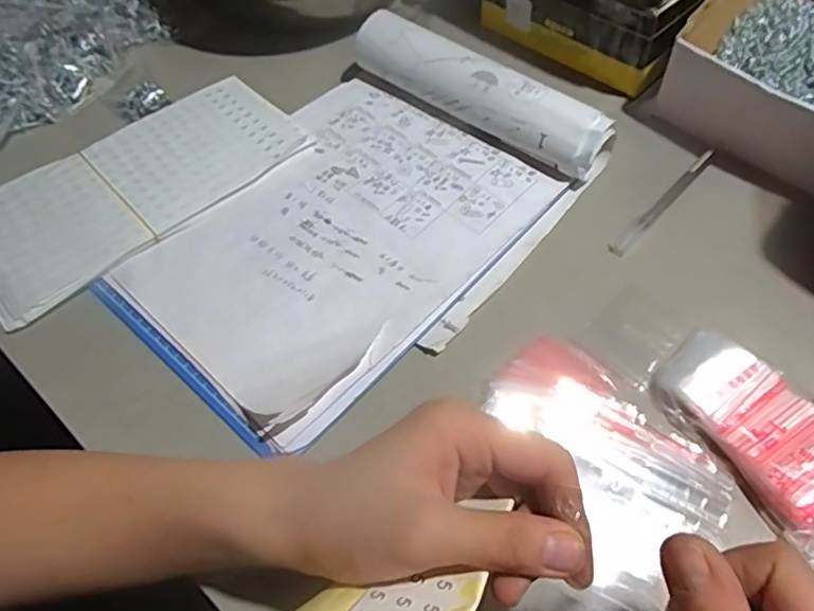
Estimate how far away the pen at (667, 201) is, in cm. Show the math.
Edge pixels: (613, 253), (715, 151)
Actual size across the view ≈ 10.6 cm
Size in the image = √((715 - 613)² + (253 - 151)²) = 144 px
Focal length ≈ 610 px
Depth = focal length × actual size / size in the image = 610 × 10.6 / 144 = 44.9 cm
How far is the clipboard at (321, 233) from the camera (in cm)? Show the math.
Edge pixels: (196, 393), (522, 74)
Actual size across the view ≈ 31.6 cm
Size in the image = √((522 - 196)² + (393 - 74)²) = 456 px
Depth = focal length × actual size / size in the image = 610 × 31.6 / 456 = 42.3 cm
